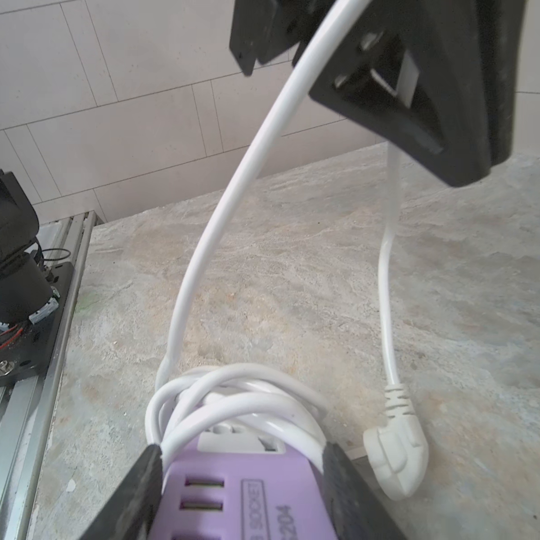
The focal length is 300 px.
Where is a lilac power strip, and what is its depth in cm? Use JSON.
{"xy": [231, 496], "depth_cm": 8.1}
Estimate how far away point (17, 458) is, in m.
0.239
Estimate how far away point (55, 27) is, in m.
0.493
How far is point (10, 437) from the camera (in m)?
0.255
